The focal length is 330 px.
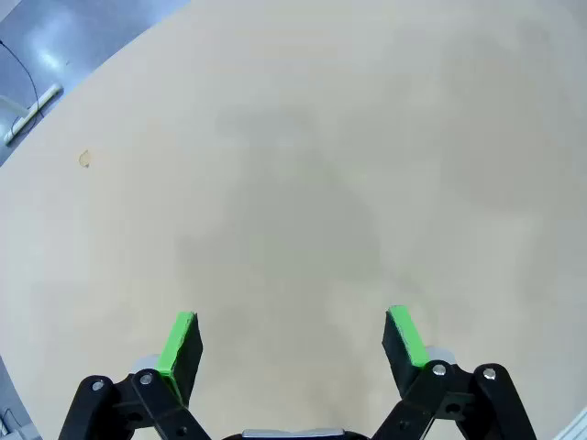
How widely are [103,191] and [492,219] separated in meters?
0.348

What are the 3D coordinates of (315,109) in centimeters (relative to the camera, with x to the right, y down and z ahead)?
(2.0, -9.7, 26.6)

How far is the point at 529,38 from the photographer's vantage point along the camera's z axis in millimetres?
252

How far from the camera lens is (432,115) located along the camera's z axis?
0.833ft

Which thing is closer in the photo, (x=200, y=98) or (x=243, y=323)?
(x=243, y=323)

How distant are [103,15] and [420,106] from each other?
79.10 inches

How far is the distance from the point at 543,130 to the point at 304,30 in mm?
246

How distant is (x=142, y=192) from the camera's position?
275 mm

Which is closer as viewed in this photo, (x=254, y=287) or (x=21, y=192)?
(x=254, y=287)

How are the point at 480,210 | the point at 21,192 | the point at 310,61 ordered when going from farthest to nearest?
the point at 21,192 → the point at 310,61 → the point at 480,210

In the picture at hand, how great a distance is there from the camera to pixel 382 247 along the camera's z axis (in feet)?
0.810

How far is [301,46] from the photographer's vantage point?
0.275 m

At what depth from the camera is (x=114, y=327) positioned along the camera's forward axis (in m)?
0.264

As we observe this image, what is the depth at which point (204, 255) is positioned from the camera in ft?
0.858

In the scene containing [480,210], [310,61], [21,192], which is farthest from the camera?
[21,192]

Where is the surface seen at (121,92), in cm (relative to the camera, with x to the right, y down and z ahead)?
(-17.6, -13.8, 29.2)

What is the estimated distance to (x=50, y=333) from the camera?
27.2cm

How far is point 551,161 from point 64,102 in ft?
1.687

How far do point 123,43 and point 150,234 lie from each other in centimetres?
161.1

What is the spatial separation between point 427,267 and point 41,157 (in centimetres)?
40.9

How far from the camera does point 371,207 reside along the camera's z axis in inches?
9.89

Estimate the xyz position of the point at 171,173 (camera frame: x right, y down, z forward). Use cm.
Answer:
(-10.4, -4.5, 27.3)
